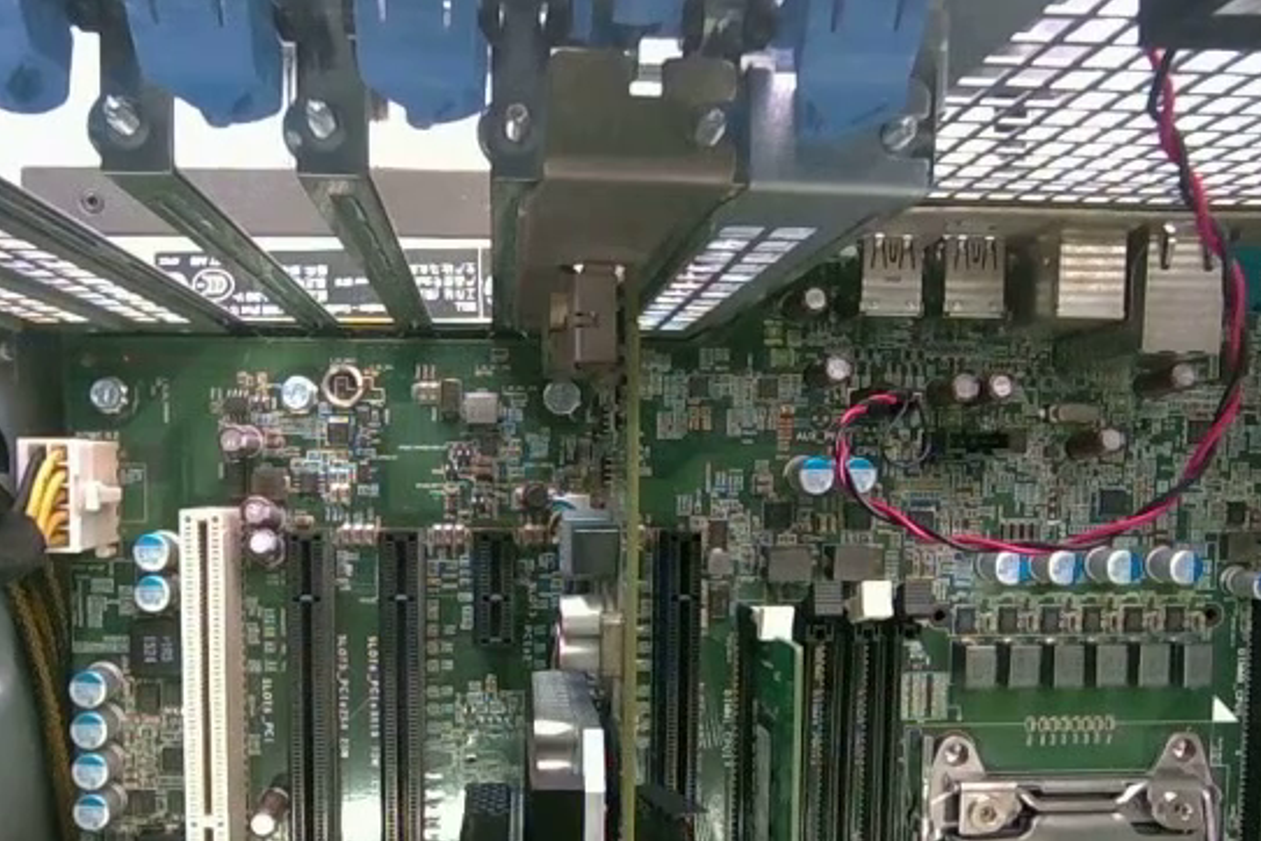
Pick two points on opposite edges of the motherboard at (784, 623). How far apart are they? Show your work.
Physical size: about 27.4 cm
Opposite edges: (74, 564), (1252, 663)
Size in the image = sqrt((1252 - 74)^2 + (663 - 564)^2) = 1182 px
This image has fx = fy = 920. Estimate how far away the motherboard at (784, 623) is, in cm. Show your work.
Distance = focal length * physical size / size in the image = 920 * 27.4 / 1182 = 21.3 cm
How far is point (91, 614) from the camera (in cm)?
20.3
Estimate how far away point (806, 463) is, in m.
0.201
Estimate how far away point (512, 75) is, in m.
0.093
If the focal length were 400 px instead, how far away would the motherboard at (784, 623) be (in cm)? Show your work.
Distance = focal length * physical size / size in the image = 400 * 27.4 / 1182 = 9.3 cm
